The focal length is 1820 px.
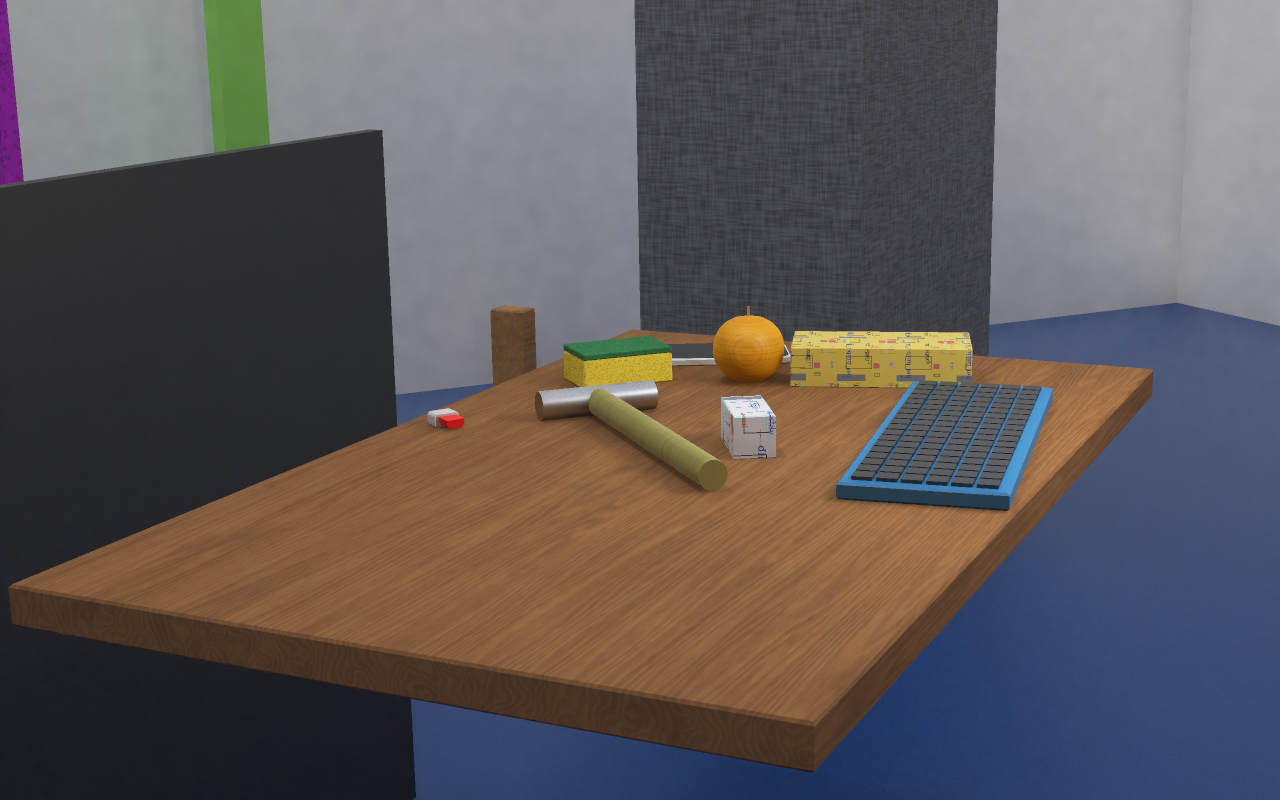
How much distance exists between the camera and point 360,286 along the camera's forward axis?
84.45 inches

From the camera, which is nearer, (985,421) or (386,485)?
(386,485)

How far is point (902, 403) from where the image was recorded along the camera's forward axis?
5.334 ft

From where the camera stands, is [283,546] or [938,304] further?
[938,304]

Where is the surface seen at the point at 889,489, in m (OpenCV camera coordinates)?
(0.188, 0.067, 1.371)

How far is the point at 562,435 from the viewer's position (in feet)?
5.225

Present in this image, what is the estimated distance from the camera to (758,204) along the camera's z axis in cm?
323.7

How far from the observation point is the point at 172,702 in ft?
6.238

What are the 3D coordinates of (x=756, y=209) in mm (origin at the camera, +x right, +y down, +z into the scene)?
(207, -339, 3240)

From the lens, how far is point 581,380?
5.783 ft

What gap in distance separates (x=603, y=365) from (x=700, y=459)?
0.363m

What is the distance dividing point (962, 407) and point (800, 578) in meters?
0.438

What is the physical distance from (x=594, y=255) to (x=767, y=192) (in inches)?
62.07

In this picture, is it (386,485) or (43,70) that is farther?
(43,70)

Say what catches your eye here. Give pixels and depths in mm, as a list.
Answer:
- sponge (617, 361): 1765 mm

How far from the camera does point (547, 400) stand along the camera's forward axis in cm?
163.4

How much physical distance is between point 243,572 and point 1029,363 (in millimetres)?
909

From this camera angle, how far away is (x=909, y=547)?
1270mm
